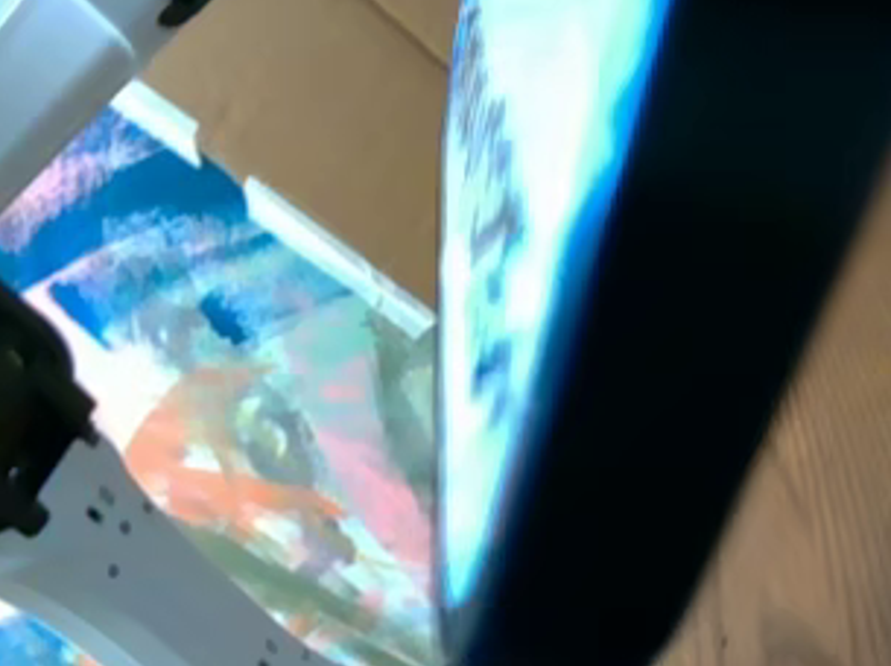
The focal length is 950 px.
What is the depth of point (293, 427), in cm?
108.3
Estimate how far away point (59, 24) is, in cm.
24.7
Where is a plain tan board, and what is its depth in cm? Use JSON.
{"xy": [308, 83], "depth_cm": 83.8}
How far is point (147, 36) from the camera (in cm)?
25.6
